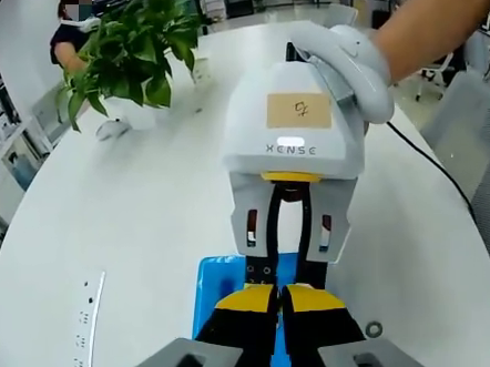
In camera coordinates, the tan label near <298, 111> has a depth of 9.1 centimetres.
The span of the tan label near <298, 111> along its longest direction is 2.5 centimetres.
